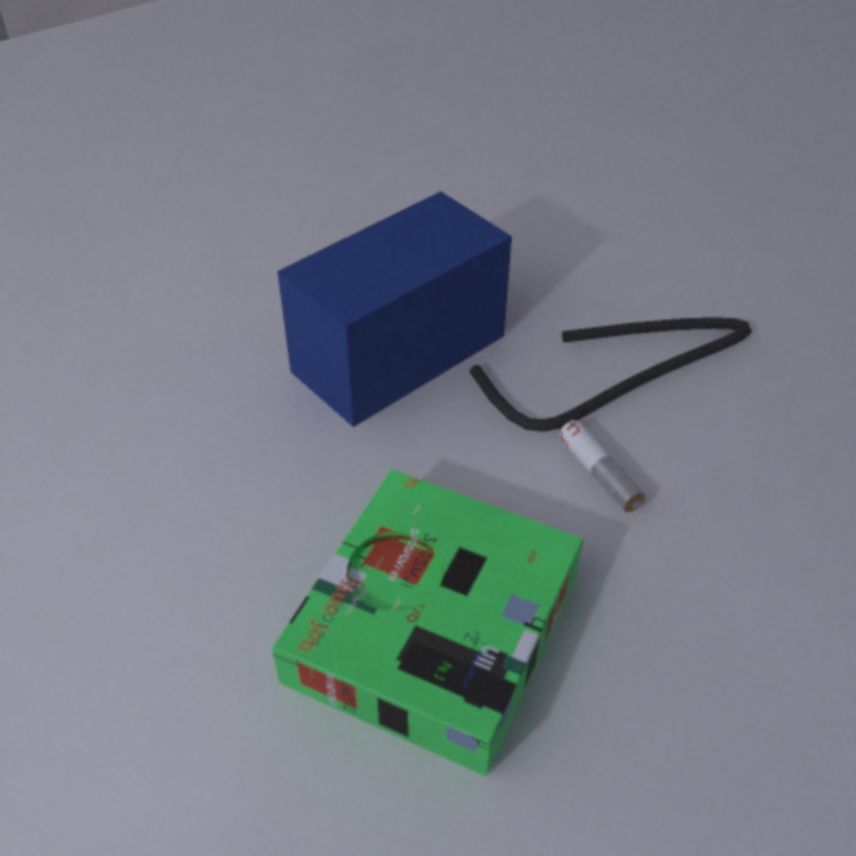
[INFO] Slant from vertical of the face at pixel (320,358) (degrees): 0
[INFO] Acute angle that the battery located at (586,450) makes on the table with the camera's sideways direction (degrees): 61
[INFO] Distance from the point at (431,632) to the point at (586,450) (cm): 11.0
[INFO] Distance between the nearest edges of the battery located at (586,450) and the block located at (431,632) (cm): 3.4
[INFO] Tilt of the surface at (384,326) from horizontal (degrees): 90
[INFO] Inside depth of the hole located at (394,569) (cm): 0.4
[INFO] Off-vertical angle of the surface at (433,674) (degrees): 90
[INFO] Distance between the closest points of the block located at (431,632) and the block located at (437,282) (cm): 4.5
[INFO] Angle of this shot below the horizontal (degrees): 46
